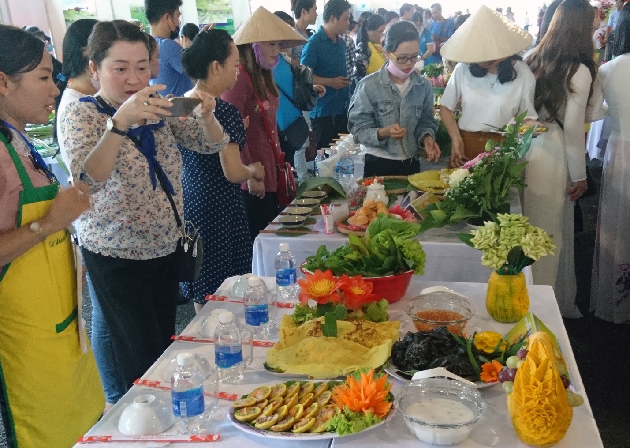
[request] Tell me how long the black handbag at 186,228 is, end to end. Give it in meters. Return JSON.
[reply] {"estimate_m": 0.73}
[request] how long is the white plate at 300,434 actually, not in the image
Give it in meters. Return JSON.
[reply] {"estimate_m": 0.40}
